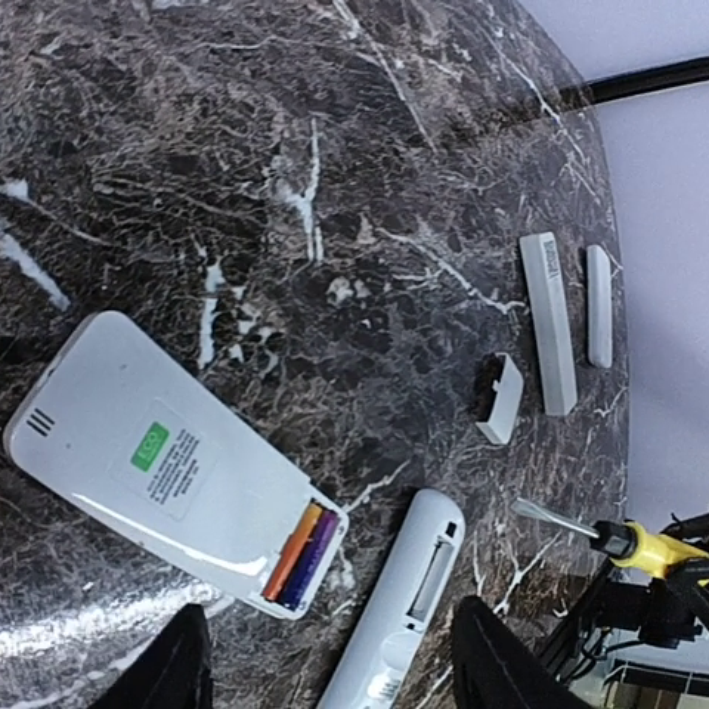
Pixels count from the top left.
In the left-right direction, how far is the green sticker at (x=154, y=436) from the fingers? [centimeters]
left 5.4 centimeters
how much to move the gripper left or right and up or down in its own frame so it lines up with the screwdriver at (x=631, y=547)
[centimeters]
right 12.3 centimeters / down 5.3 centimeters
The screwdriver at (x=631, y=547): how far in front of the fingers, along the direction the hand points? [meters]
0.062 meters
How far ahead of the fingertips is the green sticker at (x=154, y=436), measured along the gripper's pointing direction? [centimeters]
6.2 centimeters
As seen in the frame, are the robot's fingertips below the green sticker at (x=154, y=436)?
yes
